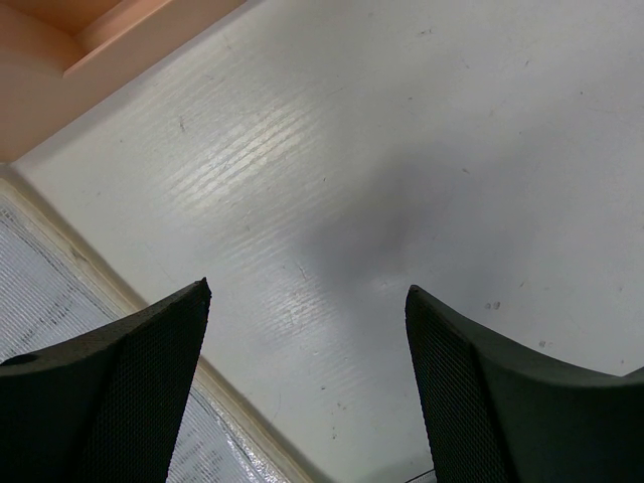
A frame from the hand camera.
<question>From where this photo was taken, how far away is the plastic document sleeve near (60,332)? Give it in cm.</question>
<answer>Roughly 25.0 cm from the viewpoint.</answer>
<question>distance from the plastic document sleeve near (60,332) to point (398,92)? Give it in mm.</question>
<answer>My estimate is 255 mm.</answer>
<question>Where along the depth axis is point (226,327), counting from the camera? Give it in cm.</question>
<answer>Estimated at 24.9 cm.</answer>
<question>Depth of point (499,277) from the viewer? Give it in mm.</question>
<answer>It's about 234 mm away.</answer>
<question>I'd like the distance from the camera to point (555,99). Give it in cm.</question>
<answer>21.3 cm from the camera.</answer>
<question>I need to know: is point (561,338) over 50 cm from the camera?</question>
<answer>nope</answer>
